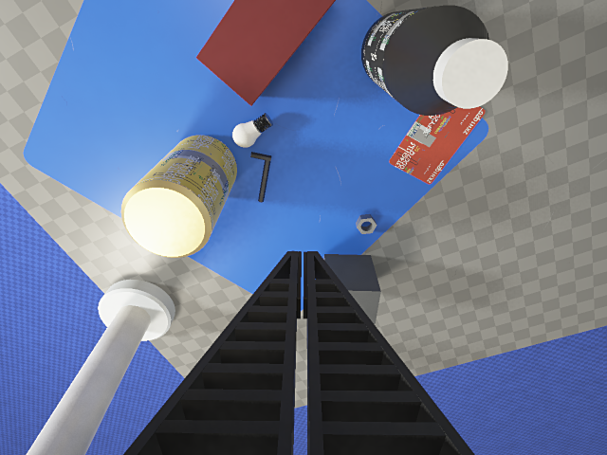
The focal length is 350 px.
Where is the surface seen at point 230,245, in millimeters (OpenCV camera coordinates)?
(-85, 22, 412)

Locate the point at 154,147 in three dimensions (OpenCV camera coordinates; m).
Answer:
(-0.150, -0.081, 0.353)

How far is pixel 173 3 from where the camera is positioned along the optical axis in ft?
0.956

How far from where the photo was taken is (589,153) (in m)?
0.355

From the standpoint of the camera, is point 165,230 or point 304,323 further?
point 304,323

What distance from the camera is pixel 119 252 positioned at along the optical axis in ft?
1.371

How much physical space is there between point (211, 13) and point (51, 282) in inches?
70.55

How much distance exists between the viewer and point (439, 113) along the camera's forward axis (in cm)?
21.8

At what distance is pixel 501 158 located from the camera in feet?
1.174

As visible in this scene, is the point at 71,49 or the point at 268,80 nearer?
the point at 268,80

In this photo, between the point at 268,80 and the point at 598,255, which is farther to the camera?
the point at 598,255

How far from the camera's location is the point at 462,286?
1.451 feet

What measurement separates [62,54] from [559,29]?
1.420ft

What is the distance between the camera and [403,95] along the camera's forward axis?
210 millimetres

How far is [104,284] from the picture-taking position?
443 millimetres

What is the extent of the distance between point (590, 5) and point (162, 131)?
391 millimetres

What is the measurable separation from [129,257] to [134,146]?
0.464ft
